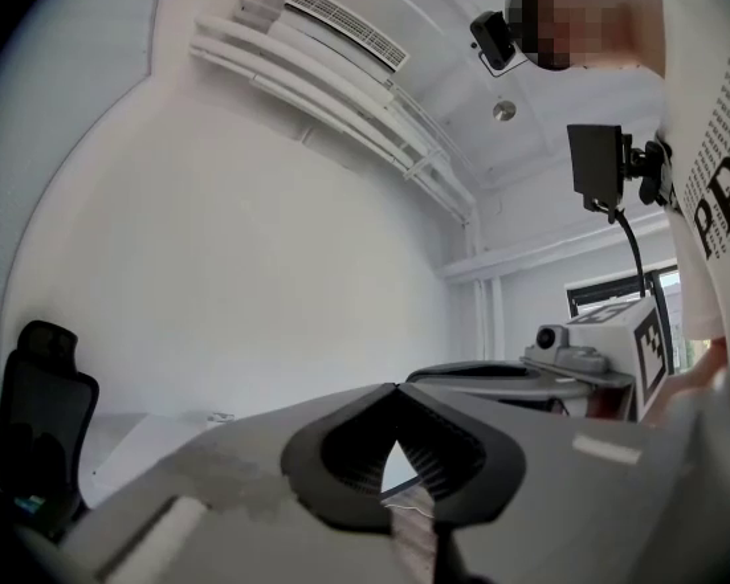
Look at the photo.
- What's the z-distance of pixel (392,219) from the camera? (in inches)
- 75.4 in
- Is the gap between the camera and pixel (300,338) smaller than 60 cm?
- no
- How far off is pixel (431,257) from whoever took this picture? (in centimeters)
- 219.0 cm
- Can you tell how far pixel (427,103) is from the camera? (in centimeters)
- 148.0 cm
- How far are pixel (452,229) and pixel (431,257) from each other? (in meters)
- 0.587 m
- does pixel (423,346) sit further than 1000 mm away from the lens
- yes
